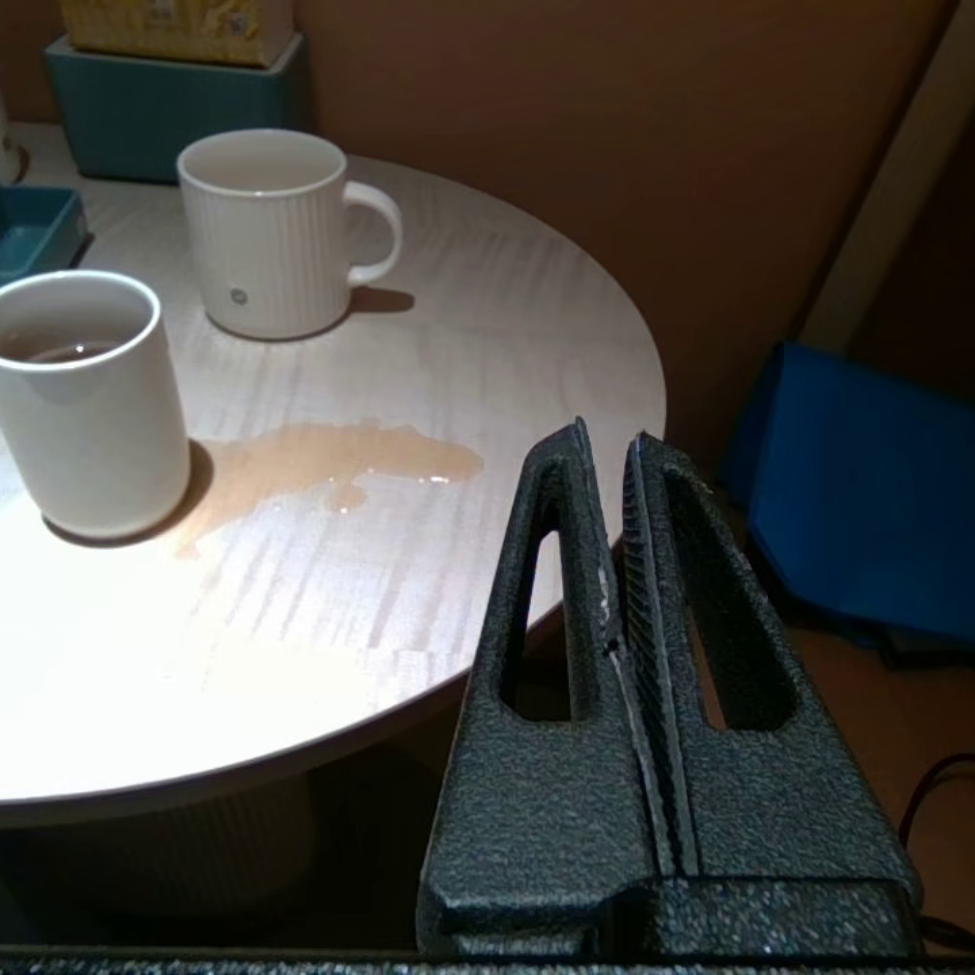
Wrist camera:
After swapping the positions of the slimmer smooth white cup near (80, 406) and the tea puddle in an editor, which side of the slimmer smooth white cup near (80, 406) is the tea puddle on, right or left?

left

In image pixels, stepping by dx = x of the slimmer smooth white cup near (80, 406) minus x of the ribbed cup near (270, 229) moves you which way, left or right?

left

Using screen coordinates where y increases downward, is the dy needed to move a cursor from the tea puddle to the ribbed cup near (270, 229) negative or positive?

negative

